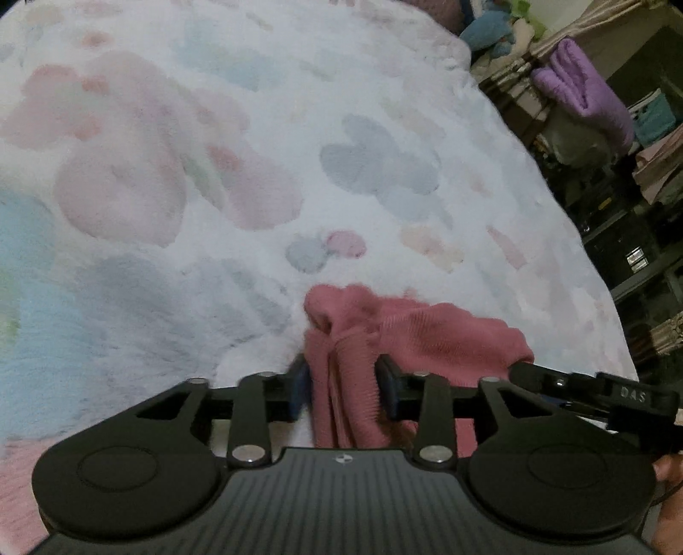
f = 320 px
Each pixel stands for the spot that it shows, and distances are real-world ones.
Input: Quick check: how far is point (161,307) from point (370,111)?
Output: 0.388 m
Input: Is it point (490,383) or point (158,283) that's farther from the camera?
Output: Point (158,283)
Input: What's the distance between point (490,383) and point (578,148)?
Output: 1.906 m
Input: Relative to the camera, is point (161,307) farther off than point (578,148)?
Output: No
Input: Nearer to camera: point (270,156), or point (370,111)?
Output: Point (270,156)
